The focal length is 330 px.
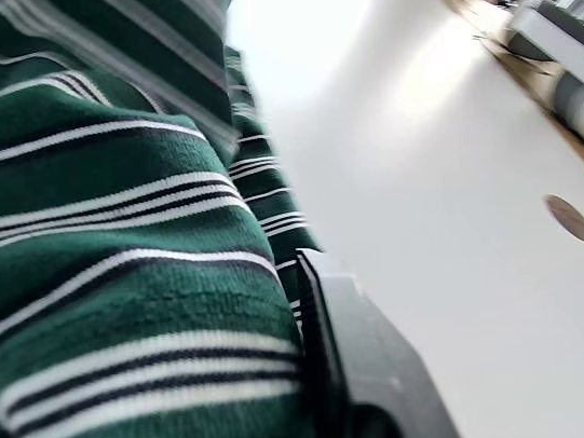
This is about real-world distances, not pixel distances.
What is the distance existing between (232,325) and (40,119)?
7.4 cm

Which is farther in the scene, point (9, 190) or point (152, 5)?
point (152, 5)

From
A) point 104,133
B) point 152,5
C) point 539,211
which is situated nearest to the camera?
point 104,133

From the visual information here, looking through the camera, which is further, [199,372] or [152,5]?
[152,5]

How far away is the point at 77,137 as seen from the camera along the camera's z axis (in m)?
0.084

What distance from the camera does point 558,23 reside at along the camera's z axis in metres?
0.434

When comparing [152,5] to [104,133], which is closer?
[104,133]

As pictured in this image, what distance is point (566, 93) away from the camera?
442 mm

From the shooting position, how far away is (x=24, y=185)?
0.077 m

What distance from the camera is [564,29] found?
428 millimetres

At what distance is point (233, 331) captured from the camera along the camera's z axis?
0.065 m

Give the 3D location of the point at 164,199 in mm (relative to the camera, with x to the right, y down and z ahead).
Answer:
(-34, -5, 86)

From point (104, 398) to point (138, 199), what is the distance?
0.048 meters

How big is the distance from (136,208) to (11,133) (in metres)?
0.037

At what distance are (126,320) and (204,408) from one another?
2.2 centimetres

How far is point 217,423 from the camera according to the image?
59 mm

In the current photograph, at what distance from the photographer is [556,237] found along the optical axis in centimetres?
27.6

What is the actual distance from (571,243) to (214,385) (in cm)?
32.7

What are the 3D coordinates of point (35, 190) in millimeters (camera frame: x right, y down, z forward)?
(-64, -7, 78)

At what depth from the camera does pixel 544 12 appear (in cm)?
44.6

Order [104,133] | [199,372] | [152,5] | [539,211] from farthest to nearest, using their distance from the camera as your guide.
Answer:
[539,211], [152,5], [104,133], [199,372]

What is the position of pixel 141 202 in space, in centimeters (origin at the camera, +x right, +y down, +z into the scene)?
(-3.9, -0.4, 8.4)
